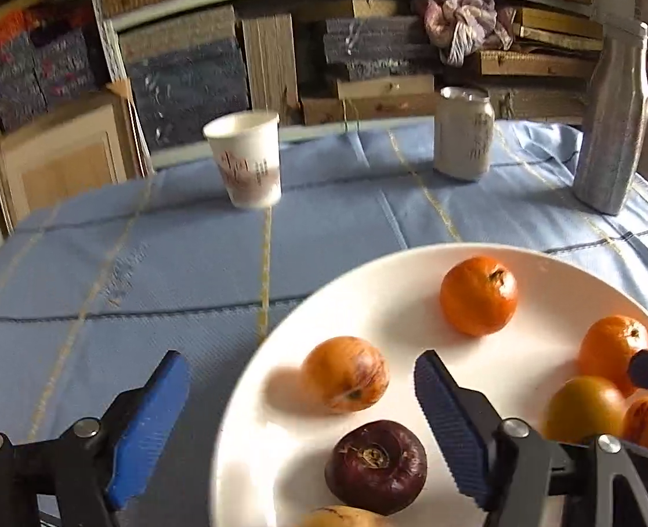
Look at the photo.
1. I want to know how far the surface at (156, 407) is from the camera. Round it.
8 cm
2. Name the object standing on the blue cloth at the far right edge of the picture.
a silvery grey bottle
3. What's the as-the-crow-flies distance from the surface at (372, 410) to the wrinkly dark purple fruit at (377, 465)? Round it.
4 cm
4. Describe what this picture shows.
A gripper with blue-padded fingers reaches toward a white plate of fruit on a blue cloth, with a paper cup, a can and a bottle behind it and stacked boards in the background.
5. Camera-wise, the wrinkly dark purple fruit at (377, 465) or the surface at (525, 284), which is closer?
the wrinkly dark purple fruit at (377, 465)
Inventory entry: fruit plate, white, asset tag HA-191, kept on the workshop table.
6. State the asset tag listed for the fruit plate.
HA-191
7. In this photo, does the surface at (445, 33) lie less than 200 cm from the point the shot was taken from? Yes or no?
yes
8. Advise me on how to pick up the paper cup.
Grip it lightly around the sides so it doesn't crush, and keep it upright in case it isn't empty.
